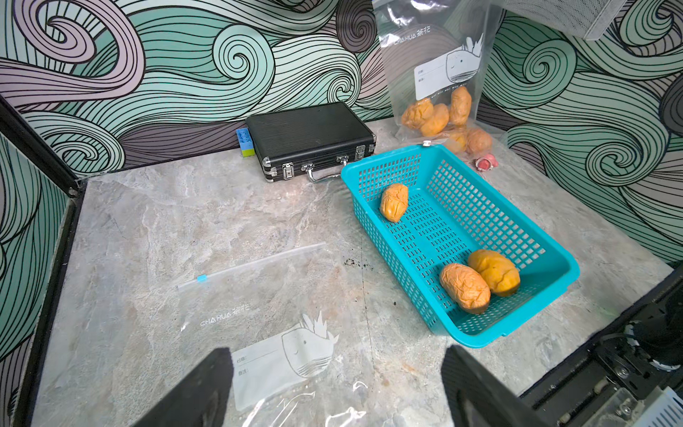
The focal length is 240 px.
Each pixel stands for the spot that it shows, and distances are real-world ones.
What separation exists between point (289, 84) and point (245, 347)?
0.593 meters

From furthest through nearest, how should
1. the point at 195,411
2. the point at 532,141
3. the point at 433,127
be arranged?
the point at 532,141 > the point at 433,127 > the point at 195,411

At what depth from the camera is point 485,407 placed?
6.9cm

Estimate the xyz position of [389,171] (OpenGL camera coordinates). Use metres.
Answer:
(0.117, 0.098, -0.538)

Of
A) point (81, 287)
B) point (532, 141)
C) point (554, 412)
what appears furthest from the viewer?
point (532, 141)

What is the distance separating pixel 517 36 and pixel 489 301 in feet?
2.444

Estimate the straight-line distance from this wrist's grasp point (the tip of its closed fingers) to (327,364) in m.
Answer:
0.312

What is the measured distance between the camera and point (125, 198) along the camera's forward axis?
20.79 inches

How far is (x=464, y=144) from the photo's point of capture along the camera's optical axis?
0.678 m

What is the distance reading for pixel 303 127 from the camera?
628 mm

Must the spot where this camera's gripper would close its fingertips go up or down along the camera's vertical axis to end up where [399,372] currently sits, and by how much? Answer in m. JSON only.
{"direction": "down", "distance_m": 0.170}

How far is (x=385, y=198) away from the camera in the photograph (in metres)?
0.520

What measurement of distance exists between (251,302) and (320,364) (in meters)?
0.150

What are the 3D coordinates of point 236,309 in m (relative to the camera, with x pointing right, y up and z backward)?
(-0.170, -0.143, -0.403)

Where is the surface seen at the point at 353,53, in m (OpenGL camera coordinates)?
(0.044, 0.425, -0.660)

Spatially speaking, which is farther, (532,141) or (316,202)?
(532,141)

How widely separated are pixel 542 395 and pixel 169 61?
2.932ft

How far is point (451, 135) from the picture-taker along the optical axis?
66.7 cm

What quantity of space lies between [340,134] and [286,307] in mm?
414

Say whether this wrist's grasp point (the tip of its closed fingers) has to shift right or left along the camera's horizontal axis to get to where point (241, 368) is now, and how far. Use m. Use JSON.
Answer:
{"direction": "left", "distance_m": 0.141}

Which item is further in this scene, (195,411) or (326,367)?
(326,367)

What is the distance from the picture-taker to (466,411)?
0.080 m

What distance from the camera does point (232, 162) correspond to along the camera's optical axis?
0.620 meters

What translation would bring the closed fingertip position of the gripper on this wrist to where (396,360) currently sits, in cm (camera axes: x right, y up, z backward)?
(9.3, -15.8, -27.9)

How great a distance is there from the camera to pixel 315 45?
60.8cm

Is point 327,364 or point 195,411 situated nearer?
point 195,411

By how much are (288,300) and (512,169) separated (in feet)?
2.309
